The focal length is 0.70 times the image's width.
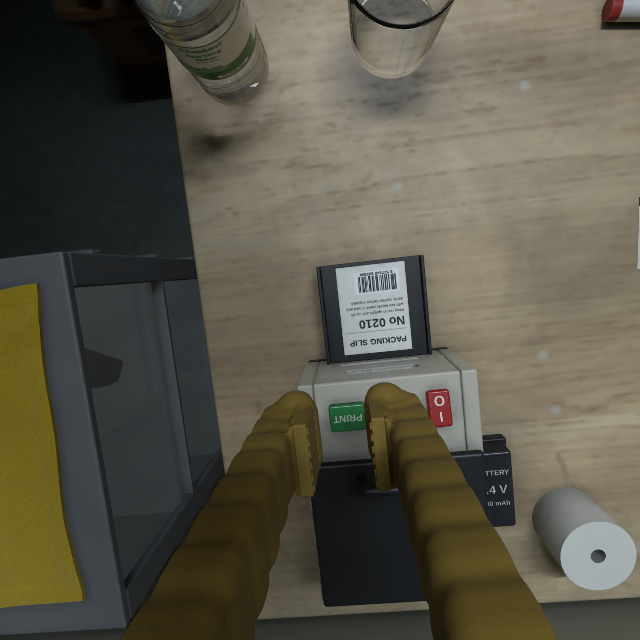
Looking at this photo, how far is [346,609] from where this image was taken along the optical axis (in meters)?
0.45

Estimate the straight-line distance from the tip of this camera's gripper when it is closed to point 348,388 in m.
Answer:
0.10

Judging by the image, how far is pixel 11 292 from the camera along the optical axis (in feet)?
1.41

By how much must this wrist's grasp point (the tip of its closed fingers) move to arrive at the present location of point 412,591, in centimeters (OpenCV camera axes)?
(5.6, 14.4, 10.5)

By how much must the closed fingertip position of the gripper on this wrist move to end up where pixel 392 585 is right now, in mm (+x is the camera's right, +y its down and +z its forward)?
(42, 139, 105)

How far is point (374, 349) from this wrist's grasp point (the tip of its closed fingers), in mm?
169

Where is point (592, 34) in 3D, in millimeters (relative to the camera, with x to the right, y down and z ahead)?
(229, -239, 380)

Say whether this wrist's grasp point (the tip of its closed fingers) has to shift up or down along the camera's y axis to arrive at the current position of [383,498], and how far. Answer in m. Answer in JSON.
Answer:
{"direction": "down", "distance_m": 0.073}

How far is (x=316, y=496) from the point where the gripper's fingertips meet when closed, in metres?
0.12

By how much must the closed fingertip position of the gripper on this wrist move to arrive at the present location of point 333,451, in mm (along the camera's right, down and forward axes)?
(-2, 42, 107)

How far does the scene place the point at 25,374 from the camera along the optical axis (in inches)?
17.33

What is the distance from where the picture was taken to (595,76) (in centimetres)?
38.4

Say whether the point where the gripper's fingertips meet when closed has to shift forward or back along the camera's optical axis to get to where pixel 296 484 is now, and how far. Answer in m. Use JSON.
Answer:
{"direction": "back", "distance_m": 0.033}

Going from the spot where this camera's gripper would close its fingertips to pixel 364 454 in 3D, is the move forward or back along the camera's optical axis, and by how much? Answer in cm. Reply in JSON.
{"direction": "forward", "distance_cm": 10.5}

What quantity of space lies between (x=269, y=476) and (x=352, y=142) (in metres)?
0.33

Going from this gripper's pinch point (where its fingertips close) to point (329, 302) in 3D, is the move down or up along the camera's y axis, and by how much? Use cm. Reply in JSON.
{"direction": "up", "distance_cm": 7.0}

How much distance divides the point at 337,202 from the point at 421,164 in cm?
8.1

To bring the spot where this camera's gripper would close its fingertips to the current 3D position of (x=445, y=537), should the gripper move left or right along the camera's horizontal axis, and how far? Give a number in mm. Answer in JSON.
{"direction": "right", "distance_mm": 18}

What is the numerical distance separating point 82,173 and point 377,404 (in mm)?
1381

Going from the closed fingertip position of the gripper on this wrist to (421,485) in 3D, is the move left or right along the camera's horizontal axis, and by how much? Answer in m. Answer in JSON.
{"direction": "right", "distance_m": 0.018}
